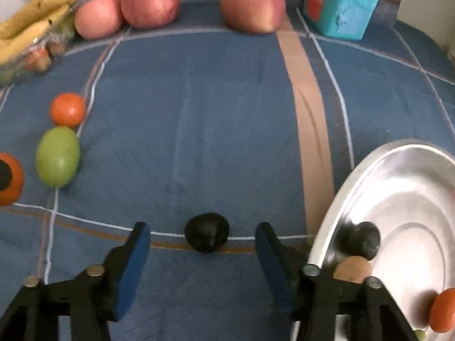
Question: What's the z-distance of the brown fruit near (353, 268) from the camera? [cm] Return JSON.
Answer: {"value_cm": 10.3}

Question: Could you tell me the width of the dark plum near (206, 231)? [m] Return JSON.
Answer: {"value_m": 0.027}

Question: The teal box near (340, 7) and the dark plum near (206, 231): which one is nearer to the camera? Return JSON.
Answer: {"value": "dark plum"}

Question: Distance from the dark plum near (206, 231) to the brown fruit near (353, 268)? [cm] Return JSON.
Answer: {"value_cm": 9.4}

